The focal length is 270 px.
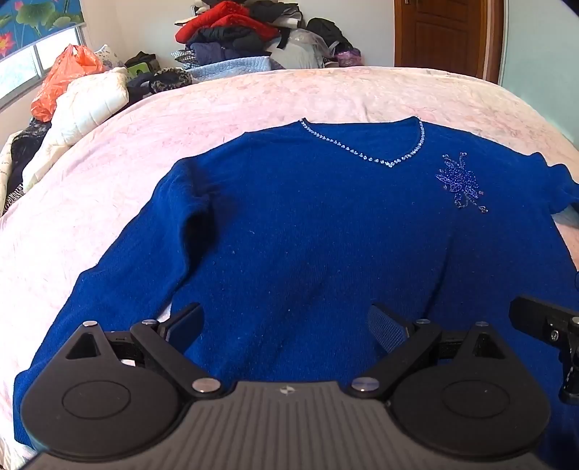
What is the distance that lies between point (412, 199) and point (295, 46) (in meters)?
1.864

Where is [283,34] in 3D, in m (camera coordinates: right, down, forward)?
(-0.035, -1.498, 1.561)

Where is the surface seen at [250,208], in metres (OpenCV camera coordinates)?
(-0.039, -0.031, 0.276)

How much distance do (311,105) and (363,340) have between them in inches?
17.14

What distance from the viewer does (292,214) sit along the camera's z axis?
0.262 m

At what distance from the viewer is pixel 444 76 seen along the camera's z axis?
1.872 feet

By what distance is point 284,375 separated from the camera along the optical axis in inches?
6.41

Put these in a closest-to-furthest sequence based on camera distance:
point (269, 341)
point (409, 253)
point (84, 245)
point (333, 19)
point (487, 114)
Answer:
point (269, 341) < point (409, 253) < point (84, 245) < point (487, 114) < point (333, 19)

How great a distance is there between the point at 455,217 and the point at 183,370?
0.268m

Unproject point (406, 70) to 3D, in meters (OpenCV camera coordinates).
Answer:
(0.341, -0.485, 0.610)

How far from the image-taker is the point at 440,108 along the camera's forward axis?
42.7 centimetres

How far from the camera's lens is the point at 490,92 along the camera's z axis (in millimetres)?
497

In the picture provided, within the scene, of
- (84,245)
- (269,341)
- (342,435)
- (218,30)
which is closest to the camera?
(342,435)

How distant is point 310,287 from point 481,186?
0.813 ft

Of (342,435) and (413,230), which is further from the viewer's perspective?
(413,230)

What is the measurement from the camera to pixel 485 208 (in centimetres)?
23.8

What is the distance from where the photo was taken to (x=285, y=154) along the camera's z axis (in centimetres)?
33.8

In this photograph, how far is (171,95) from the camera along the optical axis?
650 millimetres

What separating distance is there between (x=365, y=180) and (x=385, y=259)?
11.0 cm

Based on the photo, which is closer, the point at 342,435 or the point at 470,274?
the point at 342,435

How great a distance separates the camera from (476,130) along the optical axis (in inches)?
14.09

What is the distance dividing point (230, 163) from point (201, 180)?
0.158 ft

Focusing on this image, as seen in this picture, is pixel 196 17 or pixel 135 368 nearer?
pixel 135 368
